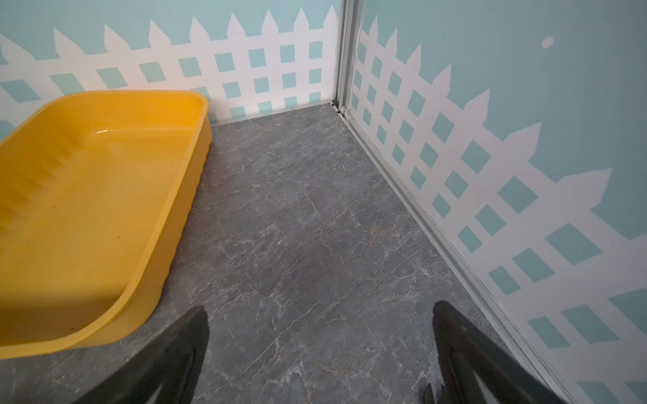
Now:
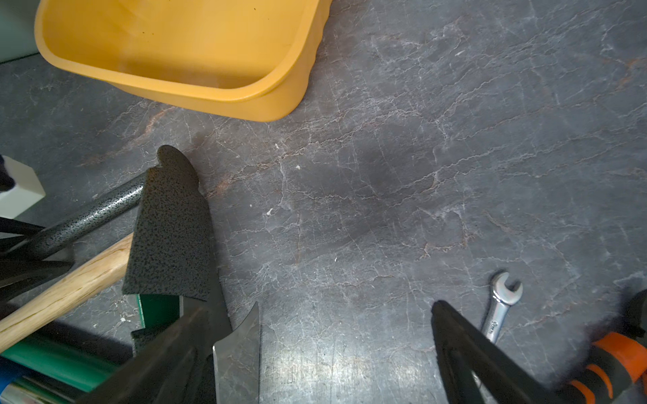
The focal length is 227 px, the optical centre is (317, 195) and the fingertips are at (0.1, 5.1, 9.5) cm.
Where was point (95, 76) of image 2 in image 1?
out of view
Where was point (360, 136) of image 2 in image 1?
[212, 326]
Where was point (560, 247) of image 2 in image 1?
[372, 373]
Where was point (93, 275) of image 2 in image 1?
out of view
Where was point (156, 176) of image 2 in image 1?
out of view
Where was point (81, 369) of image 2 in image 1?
out of view
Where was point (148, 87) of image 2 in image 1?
out of view
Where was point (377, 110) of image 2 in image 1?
[226, 298]
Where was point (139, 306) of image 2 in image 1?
out of view
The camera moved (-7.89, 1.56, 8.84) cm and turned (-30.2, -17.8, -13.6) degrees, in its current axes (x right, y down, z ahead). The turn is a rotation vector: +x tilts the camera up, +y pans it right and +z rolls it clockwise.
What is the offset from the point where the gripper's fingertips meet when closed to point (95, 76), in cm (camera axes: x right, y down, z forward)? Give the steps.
Same point in image 1: out of view, so can't triangulate
Depth by eye ~ 17.3 cm
Right of the camera ~ -17.0 cm
Down from the camera ~ -8.5 cm
From the fingertips = (right, down, depth) - fingertips = (-17.0, -8.5, 17.3) - (0.1, 5.1, 9.5) = (-17.1, -13.6, 7.8) cm
Between the fingers? no
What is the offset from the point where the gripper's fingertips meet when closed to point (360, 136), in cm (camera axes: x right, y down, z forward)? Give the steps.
Same point in image 1: (212, 326)
Lens distortion: small
Without the rotation = (212, 326) rotated by (30.2, 17.8, 13.6) degrees = (287, 175)
Disparity in x = 287 - 360 = -73 px
Pixels from centre = 287 - 317 = -30 px
Depth = (focal length * move right - pixels from centre * move ahead) / disparity = (227 * (-7.89) - (-30) * 8.84) / (-73) = (-1791.03 - (-265.2)) / (-73) = -1525.83 / (-73) = 20.9 cm
Right of the camera ~ 3.9 cm
Down from the camera ~ -5.0 cm
From the fingertips = (right, down, depth) - fingertips = (3.9, -5.0, 20.9) - (0.1, 5.1, 9.5) = (3.8, -10.1, 11.4) cm
Between the fingers? no
